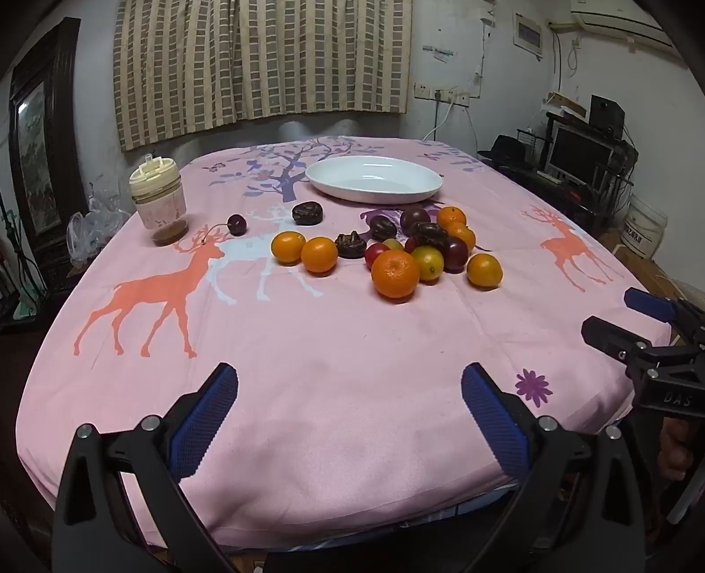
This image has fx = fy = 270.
Measure the spot at (154,214) to the spot at (432,444), straight line. Use meters. No need to be exact.
Answer:
Around 0.42 m.
Measure the spot at (243,186) to the spot at (290,390), straight line. Use meters. No need to be exact.
Answer:
Around 0.47 m.
Measure the spot at (499,352) to the spot at (289,309), straight line. Use meters. No need to be exact.
Answer:
Around 0.19 m.
Looking at this photo, what's the depth of the spot at (432,444), in meters? No need to be exact.
Answer:
Its depth is about 0.14 m.
I need to know which of the spot at (290,390) and the spot at (243,186) is farther from the camera.
Answer:
The spot at (243,186) is more distant.
Could you check which is nearer to the camera, the spot at (154,214) or the spot at (381,313)?
Answer:
It looks like the spot at (381,313) is nearer.
What's the z-distance of the spot at (289,309) from the camera, in meters? No need to be exact.
Answer:
The camera is 0.25 m from the spot at (289,309).
How far from the camera would you say the spot at (499,352) is, in meters? No need to be exact.
Answer:
About 0.20 m from the camera.
